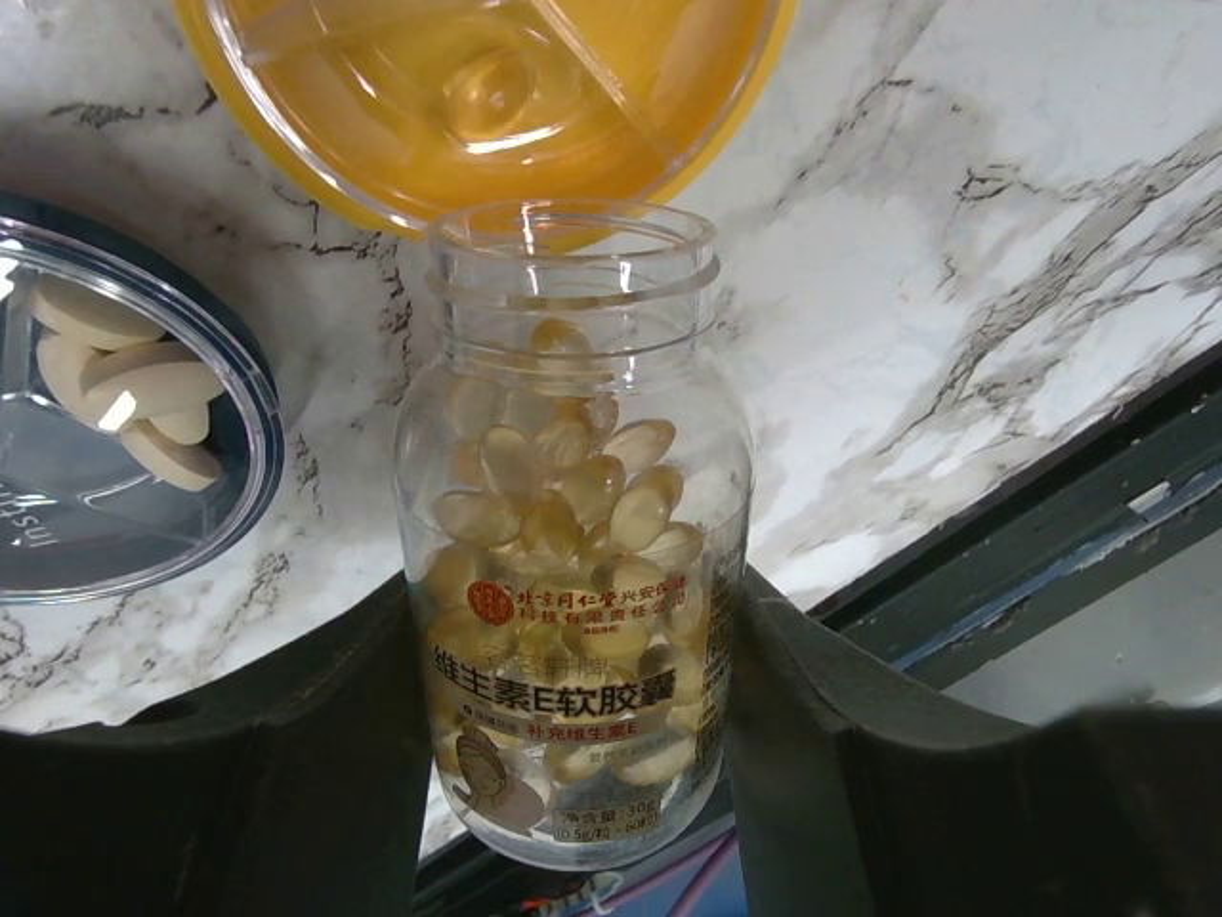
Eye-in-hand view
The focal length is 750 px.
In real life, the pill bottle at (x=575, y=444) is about 10 centimetres long.
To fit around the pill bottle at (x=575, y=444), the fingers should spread 5 centimetres.
